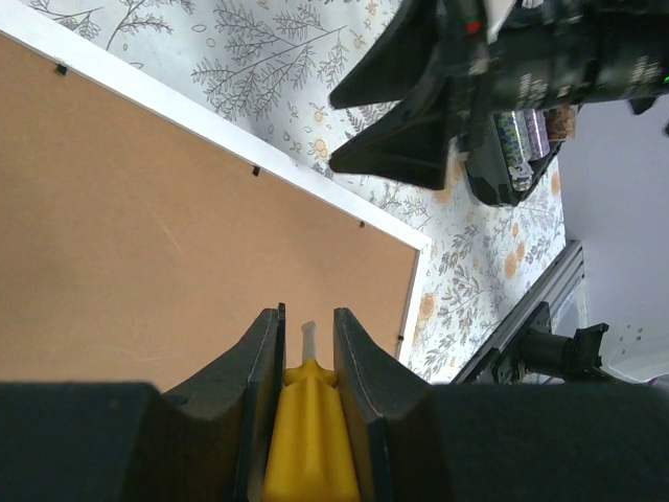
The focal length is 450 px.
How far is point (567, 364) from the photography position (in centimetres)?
63.3

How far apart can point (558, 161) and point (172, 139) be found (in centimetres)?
79.0

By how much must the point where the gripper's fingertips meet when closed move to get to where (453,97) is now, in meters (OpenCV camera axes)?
(0.069, -0.099, 0.084)

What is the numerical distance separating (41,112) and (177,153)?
73 mm

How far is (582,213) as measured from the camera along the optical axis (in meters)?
0.874

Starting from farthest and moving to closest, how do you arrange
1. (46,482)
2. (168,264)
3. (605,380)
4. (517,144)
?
(605,380) > (517,144) > (168,264) > (46,482)

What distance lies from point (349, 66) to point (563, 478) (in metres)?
0.416

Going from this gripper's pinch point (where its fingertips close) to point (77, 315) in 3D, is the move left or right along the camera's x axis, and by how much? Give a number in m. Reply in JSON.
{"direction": "left", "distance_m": 0.129}

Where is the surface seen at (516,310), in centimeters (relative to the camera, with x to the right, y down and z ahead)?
(27.8, 9.0, 69.6)

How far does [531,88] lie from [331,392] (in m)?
0.227

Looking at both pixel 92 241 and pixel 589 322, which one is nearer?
pixel 92 241

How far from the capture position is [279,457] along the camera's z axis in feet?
0.269

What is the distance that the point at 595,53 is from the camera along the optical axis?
24.9cm

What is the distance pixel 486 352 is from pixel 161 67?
1.763 feet

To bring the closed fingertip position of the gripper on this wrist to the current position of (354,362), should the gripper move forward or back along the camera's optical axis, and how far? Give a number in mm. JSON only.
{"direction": "back", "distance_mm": 55}

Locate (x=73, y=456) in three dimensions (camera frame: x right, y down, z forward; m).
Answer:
(-0.018, 0.014, 0.030)

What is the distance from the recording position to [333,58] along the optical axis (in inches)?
15.34

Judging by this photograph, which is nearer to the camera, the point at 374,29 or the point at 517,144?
the point at 374,29

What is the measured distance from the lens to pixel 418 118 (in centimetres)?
25.4

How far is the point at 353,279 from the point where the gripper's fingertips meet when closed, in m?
0.242

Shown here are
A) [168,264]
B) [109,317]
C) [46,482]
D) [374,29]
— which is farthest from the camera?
[374,29]

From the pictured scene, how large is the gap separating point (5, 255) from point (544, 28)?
0.303m

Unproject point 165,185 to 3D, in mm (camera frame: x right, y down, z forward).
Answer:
(-100, -39, 263)

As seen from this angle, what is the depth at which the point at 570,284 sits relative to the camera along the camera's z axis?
2.807 feet

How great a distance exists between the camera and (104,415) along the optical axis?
0.032m

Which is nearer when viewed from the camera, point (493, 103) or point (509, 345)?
point (493, 103)

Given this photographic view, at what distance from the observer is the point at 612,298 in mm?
914
